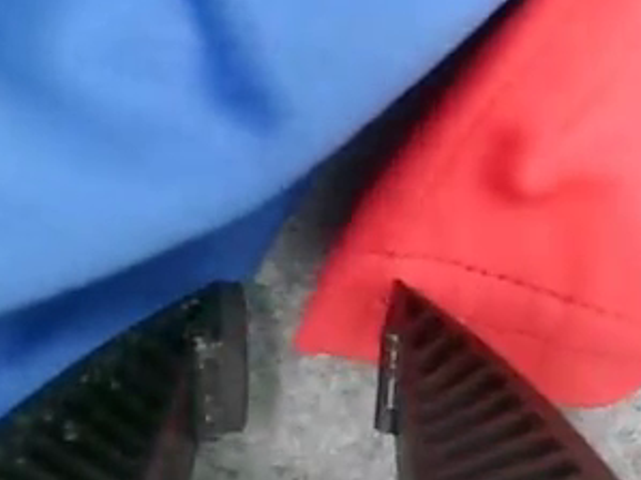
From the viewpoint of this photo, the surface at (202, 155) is 7.5 centimetres away.
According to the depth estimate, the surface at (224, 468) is 13.1 centimetres from the camera.
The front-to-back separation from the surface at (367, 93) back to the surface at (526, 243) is 4.1 centimetres.
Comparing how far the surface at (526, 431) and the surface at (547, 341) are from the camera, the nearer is the surface at (526, 431).
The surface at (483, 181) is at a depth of 11.6 centimetres.
